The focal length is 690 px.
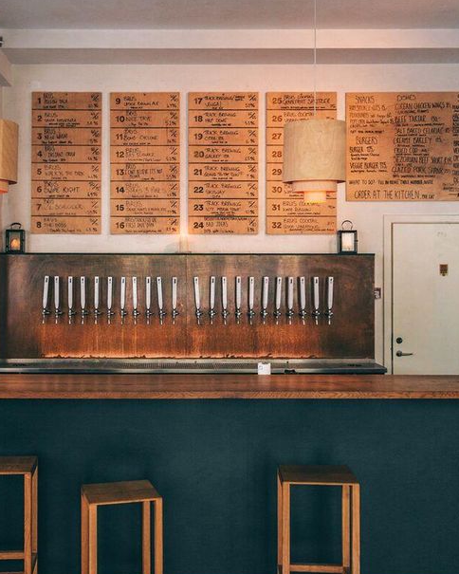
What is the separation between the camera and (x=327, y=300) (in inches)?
208

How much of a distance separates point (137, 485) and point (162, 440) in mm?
300

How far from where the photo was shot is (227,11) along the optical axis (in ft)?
15.0

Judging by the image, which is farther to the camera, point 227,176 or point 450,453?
point 227,176

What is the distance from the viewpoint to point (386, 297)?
5.50 m

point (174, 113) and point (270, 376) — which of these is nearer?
point (270, 376)

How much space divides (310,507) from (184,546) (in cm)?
61

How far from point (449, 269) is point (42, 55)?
11.6 ft

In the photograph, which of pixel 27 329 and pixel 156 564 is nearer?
pixel 156 564

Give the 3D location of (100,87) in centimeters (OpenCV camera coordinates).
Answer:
(-101, -156, 533)

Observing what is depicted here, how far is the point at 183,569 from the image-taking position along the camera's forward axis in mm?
3232

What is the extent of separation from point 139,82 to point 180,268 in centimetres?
151

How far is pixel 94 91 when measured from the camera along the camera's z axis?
5320mm

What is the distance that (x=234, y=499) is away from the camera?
3.25m

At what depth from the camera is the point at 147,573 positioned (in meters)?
3.05

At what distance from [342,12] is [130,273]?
2.39m

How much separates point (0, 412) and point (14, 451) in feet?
0.63

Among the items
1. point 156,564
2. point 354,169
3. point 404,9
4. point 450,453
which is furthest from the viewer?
point 354,169

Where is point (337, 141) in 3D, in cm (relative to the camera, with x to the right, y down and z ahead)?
(53, -72, 342)

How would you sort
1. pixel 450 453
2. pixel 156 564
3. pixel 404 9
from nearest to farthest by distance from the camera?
pixel 156 564 → pixel 450 453 → pixel 404 9

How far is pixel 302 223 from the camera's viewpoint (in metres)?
5.45

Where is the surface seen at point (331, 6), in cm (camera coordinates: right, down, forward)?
(67, -185, 453)

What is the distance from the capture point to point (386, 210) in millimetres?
5497
